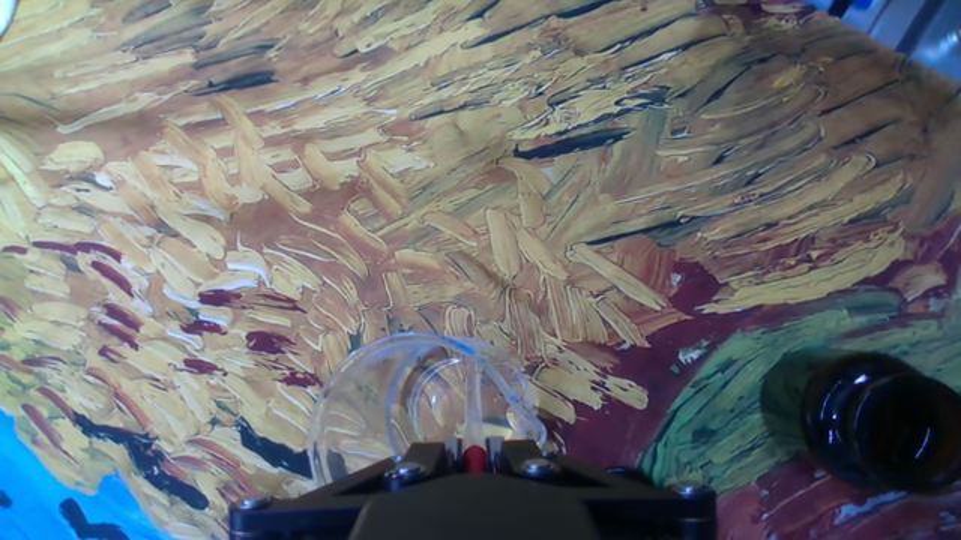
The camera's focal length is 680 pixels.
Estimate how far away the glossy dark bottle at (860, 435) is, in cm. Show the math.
Physical span: about 5.2 cm
Edges: (859, 484), (864, 352)
Apparent span = sqrt((864 - 859)^2 + (484 - 352)^2) = 132 px
Distance = focal length * physical span / apparent span = 680 * 5.2 / 132 = 26.8 cm
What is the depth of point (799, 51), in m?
0.363
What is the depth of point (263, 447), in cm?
37.8
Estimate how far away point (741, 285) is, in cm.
35.5
